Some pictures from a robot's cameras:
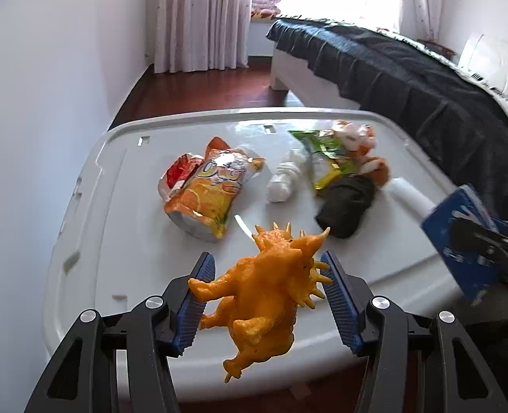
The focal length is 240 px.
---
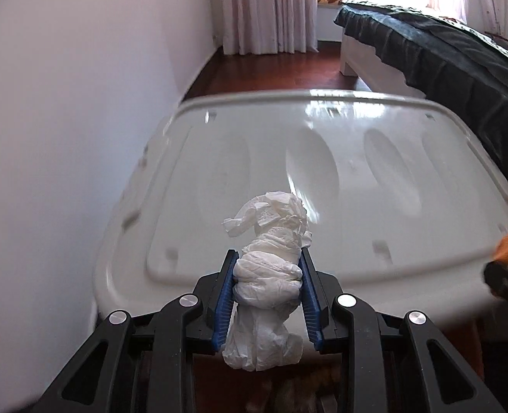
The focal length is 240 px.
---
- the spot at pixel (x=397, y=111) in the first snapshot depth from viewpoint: 18.8 in
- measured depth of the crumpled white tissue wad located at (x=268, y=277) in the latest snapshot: 3.7 in
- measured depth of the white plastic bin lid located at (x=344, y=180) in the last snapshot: 11.5 in
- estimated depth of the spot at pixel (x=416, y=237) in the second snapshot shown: 8.8 in
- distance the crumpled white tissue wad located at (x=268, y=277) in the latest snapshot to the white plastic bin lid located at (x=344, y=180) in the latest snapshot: 9.2 in
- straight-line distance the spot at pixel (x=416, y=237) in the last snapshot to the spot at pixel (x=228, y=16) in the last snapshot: 80.7 in
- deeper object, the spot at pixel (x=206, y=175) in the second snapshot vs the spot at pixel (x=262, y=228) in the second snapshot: The spot at pixel (x=206, y=175) in the second snapshot
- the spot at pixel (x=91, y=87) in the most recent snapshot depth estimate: 18.4 in
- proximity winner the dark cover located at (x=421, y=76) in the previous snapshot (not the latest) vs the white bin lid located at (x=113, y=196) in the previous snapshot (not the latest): The white bin lid
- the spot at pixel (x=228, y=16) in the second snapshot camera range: 58.0 in
